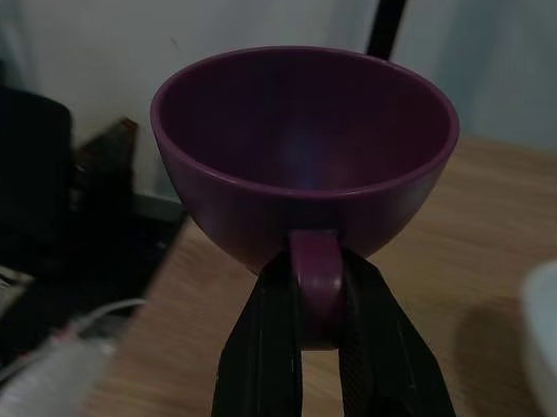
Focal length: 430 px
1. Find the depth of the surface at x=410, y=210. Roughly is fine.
That's 110 mm.
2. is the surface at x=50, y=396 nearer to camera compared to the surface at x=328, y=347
No
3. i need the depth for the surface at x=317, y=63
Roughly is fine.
The depth is 158 mm.
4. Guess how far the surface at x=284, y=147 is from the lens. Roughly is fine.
I'd say 170 mm.
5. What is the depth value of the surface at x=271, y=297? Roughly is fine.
The surface at x=271, y=297 sits about 80 mm away.
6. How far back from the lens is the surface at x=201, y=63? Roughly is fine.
Somewhere near 137 mm.
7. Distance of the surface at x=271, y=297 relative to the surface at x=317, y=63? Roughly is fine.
Estimated: 107 mm.
